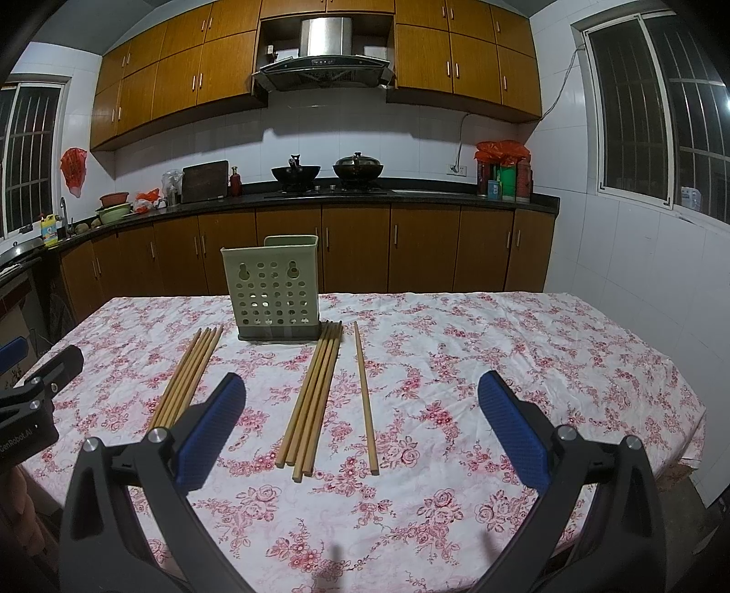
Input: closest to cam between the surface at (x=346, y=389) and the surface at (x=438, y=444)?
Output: The surface at (x=438, y=444)
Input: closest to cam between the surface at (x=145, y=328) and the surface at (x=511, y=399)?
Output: The surface at (x=511, y=399)
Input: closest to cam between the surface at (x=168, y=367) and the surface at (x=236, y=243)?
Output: The surface at (x=168, y=367)
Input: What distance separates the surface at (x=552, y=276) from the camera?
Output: 164.1 centimetres
